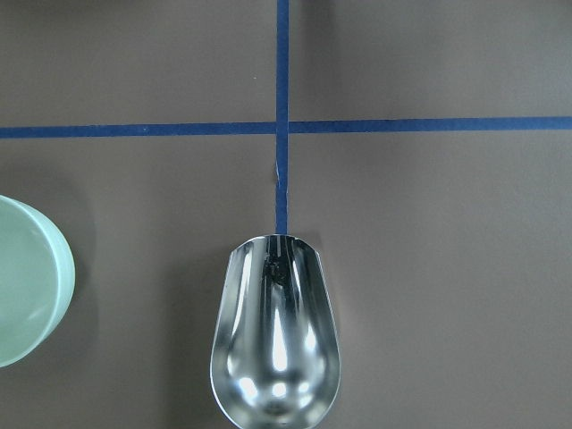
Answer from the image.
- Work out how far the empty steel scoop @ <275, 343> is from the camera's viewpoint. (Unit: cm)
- 31.8 cm from the camera.
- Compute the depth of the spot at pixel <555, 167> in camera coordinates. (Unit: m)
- That's 0.325 m.
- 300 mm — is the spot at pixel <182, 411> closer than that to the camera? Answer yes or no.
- No
